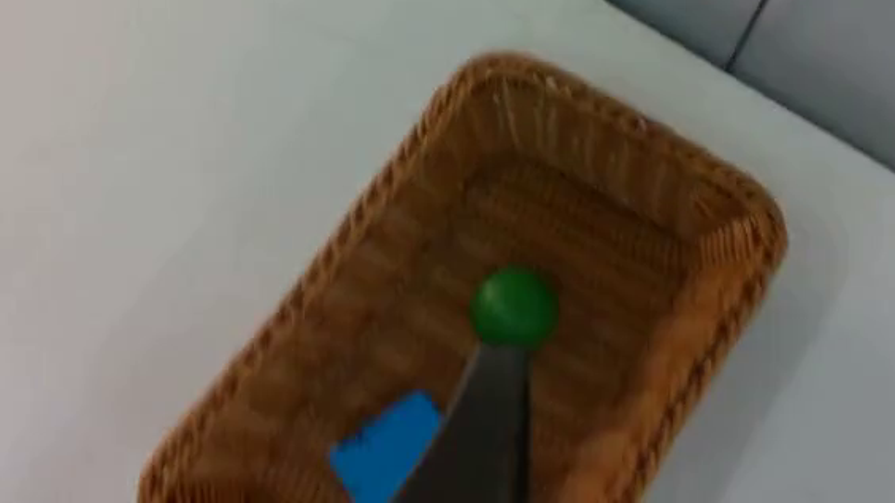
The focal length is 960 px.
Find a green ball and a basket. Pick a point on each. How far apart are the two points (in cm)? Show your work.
Green ball: at (513, 308), depth ~ 47.2 cm
Basket: at (524, 168), depth ~ 54.5 cm
Offset across the image ~ 6.7 cm
Depth offset = 54.5 - 47.2 = 7.3 cm
Distance = sqrt(offset across the image**2 + depth offset**2) = sqrt(6.7**2 + 7.3**2) = 9.9 cm
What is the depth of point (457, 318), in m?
0.507
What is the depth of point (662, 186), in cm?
51.9
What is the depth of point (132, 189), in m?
0.546
